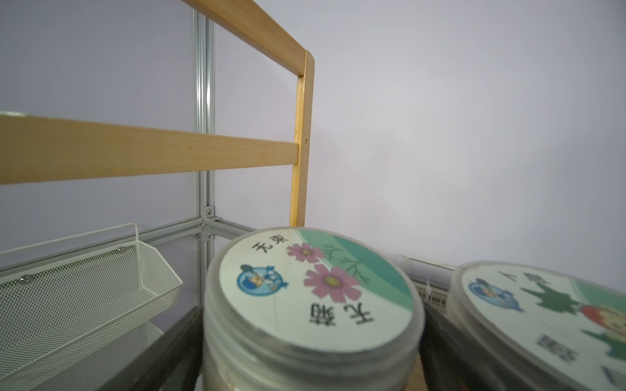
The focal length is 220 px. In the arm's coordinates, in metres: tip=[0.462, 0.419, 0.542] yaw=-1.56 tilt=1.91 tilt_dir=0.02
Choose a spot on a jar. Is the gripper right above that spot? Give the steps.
Jar: at (314, 310)
Spot straight below the gripper: (310, 315)
Gap right in the picture ≈ 0.000 m
Gap up in the picture ≈ -0.023 m, ignoring height (the point only appears above the landing spot because of the viewpoint)
Picture right, in the arm's axes = (cos(yaw), sin(yaw)) = (cos(-1.56), sin(-1.56)) = (0.011, -1.000)
Picture up, in the arm's axes = (-sin(yaw), cos(yaw)) = (1.000, 0.011)
Move = gap right × picture right + gap up × picture up = 0.000 × (0.011, -1.000) + (-0.023) × (1.000, 0.011) = (-0.023, 0.000) m
New position = tip + move = (0.462, 0.419) + (-0.023, 0.000) = (0.439, 0.419) m
Length of the move = √((-0.023)² + 0.000²) = 0.023 m
Lined up (within 0.02 m)? 0.023 ≥ 0.02, so no
